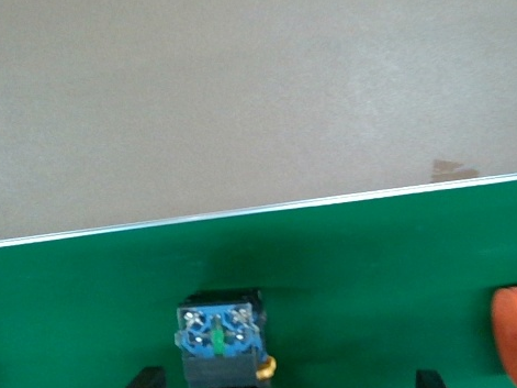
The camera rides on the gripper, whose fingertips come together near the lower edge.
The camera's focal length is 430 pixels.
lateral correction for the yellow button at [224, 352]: Left.
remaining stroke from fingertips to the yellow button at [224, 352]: 0.016 meters.
